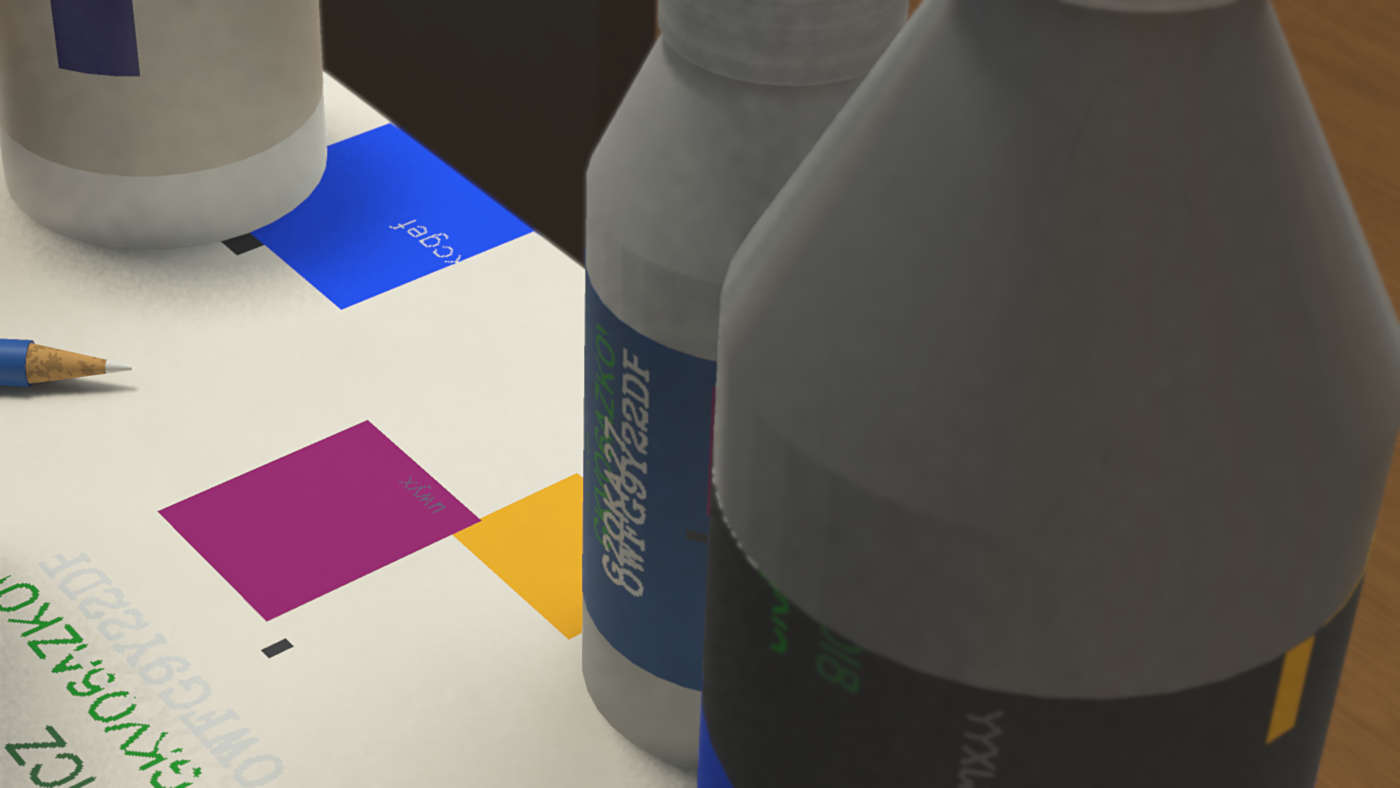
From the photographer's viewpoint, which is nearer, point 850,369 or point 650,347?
point 850,369

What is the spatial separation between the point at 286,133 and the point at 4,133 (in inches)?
1.93

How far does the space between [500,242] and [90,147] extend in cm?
7.1

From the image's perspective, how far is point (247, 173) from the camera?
465 millimetres

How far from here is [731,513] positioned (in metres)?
0.25

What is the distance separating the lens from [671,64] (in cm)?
32.3

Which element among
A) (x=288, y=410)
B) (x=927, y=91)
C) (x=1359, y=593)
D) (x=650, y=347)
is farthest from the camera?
(x=288, y=410)

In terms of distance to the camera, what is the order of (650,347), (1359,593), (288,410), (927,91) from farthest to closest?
(288,410), (650,347), (1359,593), (927,91)

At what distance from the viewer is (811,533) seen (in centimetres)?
23.5

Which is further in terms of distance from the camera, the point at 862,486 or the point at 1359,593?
the point at 1359,593

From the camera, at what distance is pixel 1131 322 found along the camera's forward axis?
219 mm

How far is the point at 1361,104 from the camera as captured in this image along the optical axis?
7.166ft

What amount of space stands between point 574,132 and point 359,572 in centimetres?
101.2

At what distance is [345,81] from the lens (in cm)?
158.0

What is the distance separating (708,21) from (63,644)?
142mm

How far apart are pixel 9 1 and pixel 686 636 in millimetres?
172

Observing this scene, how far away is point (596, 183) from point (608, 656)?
72 mm

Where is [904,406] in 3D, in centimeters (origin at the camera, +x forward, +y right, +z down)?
(22.5, 1.7, 0.1)

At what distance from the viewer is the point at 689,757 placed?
37.0 cm

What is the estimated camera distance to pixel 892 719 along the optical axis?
240mm

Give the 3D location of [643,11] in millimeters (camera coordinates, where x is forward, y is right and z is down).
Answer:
(1361, -28, -192)

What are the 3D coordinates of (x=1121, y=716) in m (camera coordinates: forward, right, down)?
(0.235, 0.037, 0.028)

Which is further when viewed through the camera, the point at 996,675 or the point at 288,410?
the point at 288,410
